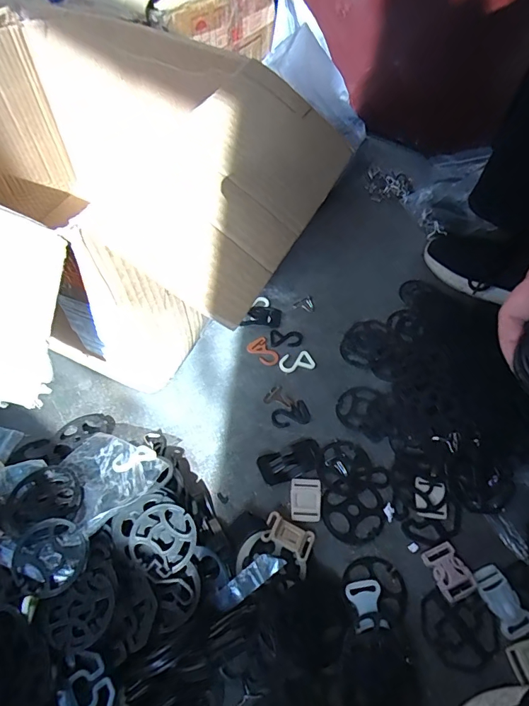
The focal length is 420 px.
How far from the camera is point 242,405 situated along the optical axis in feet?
1.661

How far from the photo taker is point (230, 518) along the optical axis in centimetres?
43.2

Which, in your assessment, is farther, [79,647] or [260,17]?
[260,17]

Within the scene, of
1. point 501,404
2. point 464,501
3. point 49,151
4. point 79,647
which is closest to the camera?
point 79,647

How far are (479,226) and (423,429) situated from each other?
37.6cm

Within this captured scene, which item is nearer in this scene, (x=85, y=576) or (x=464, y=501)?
(x=85, y=576)

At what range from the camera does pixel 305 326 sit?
571mm

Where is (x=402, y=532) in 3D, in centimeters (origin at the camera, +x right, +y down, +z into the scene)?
(13.9, 18.1, 42.6)

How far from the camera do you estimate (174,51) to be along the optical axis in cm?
47.6

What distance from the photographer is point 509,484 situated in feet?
1.466

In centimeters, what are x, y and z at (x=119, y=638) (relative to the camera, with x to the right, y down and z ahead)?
(-11.7, 23.1, 34.2)

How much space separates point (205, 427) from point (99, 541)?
0.159 m

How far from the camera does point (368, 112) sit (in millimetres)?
801

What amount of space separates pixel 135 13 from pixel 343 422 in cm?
57.6

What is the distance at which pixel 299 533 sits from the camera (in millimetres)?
416

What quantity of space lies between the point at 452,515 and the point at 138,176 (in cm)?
67.6

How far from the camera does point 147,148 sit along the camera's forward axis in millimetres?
649

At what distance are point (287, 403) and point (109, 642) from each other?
0.283m

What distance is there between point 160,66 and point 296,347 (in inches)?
14.45

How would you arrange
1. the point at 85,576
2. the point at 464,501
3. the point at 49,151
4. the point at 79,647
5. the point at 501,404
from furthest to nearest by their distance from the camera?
the point at 49,151
the point at 501,404
the point at 464,501
the point at 85,576
the point at 79,647

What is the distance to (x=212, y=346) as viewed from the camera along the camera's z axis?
0.552 m

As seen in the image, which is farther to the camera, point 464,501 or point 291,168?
point 464,501

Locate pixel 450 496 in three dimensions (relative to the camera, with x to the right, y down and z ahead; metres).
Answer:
(0.192, 0.148, 0.437)
